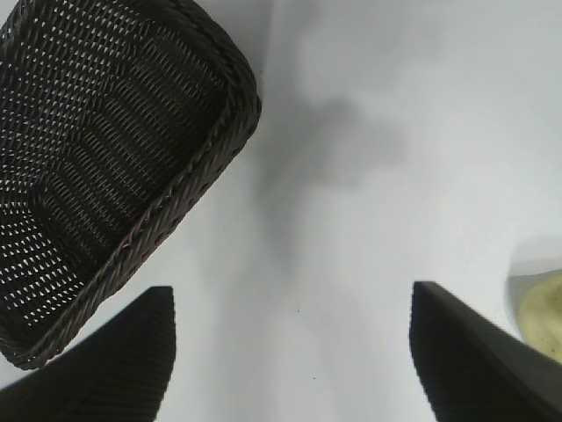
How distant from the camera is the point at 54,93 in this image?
0.366 meters

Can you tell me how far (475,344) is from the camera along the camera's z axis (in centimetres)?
8.6

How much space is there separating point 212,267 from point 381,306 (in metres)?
0.135

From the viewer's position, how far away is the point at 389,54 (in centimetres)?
31.5

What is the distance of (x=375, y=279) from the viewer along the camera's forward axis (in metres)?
0.322

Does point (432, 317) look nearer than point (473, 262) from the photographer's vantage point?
Yes

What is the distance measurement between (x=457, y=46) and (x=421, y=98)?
4.0cm

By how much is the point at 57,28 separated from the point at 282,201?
212 mm

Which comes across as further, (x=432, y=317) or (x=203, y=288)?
(x=203, y=288)

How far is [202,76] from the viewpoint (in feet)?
1.159

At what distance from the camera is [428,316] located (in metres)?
0.107

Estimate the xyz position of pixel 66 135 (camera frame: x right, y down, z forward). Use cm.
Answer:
(-18.0, -5.4, 37.9)

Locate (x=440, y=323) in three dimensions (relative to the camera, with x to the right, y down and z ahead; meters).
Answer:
(0.035, 0.027, 0.101)

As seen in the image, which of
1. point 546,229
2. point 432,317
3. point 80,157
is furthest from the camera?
point 80,157

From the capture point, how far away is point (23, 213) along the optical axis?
392 millimetres

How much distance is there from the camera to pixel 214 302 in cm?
36.3

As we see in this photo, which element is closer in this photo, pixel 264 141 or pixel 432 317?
pixel 432 317

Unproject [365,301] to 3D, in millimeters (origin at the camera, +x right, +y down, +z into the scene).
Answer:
(59, 73, 324)

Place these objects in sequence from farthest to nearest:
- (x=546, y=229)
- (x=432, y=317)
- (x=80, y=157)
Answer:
(x=80, y=157), (x=546, y=229), (x=432, y=317)

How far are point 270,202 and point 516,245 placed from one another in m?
0.170

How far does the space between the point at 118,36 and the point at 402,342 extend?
31.6 cm

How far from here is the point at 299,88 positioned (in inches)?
13.30

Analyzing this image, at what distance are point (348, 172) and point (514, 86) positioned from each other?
118mm
